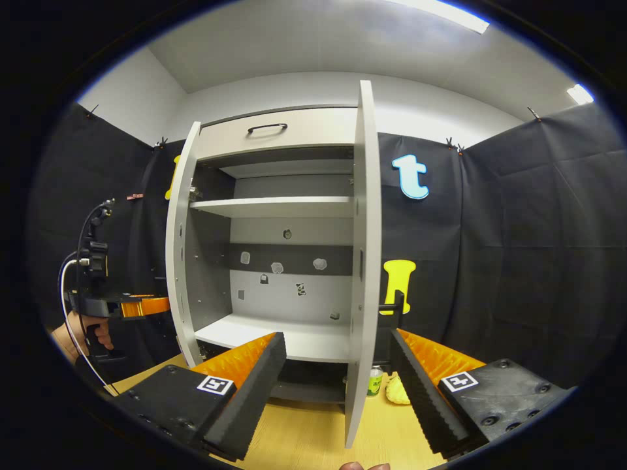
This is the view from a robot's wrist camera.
> which one is more distant pixel (253, 384) or pixel (202, 199)
Pixel (202, 199).
> Measure the straight-line distance from pixel (253, 384) to pixel (260, 388). Answer in centimeters. A rough figure will do.
About 1 cm.
> Find the distance between pixel (260, 388) and the camera. Answer in centimeters. A rough figure will do.
About 7 cm.
> Pixel (368, 130) — depth? Answer in centimeters. A rough figure will do.
About 16 cm.
> Seen from the camera, which is farther off, pixel (416, 196) or pixel (201, 269)?
Pixel (416, 196).
> Tell me how far into the scene pixel (409, 346) sits, measured from the camera. Answer in centimeters. A rough figure will do.
About 9 cm.
